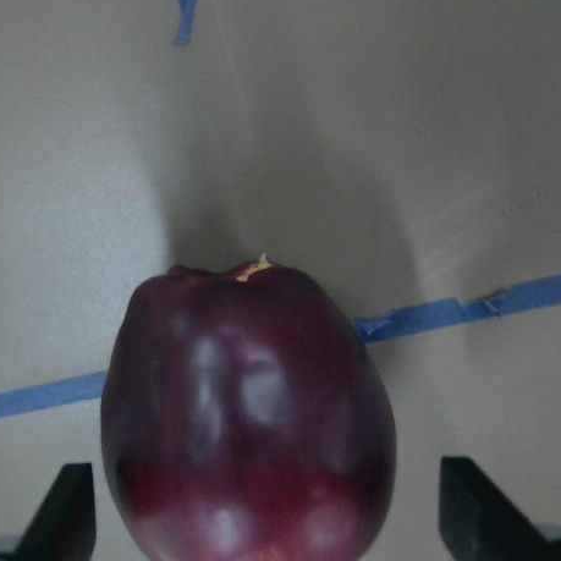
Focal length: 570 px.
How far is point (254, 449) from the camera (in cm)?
12.5
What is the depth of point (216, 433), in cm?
12.6
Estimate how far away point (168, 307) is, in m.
0.14
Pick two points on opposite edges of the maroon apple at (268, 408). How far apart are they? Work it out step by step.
Real size ≈ 7.6 cm
Opposite edges: (102, 408), (390, 408)
Apparent size = 390 − 102 = 288 px
